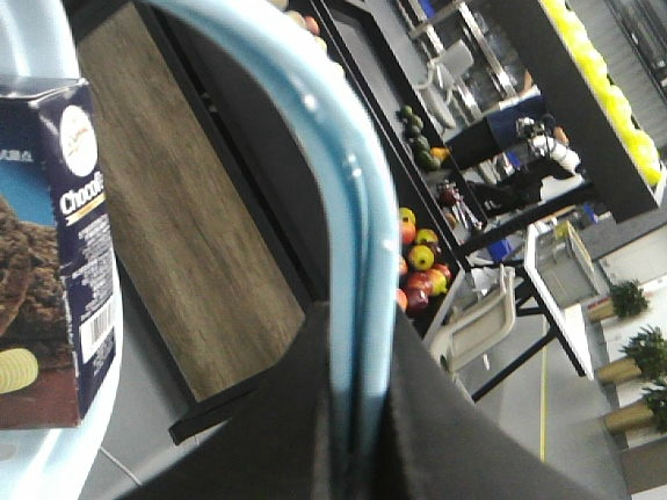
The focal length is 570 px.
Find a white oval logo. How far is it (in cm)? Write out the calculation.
Pixel: (78, 143)
Edge pixels: (72, 105), (83, 175)
Size in the image = √((83 − 72)² + (175 − 105)²) = 71 px
Physical size ≈ 2.4 cm
Depth = focal length × physical size ÷ size in the image = 570 × 2.4 ÷ 71 = 19.3 cm
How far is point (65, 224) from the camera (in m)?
0.195
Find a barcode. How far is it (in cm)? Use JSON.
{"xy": [94, 331], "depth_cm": 21.6}
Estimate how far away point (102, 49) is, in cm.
148.4
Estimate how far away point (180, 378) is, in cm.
163.4
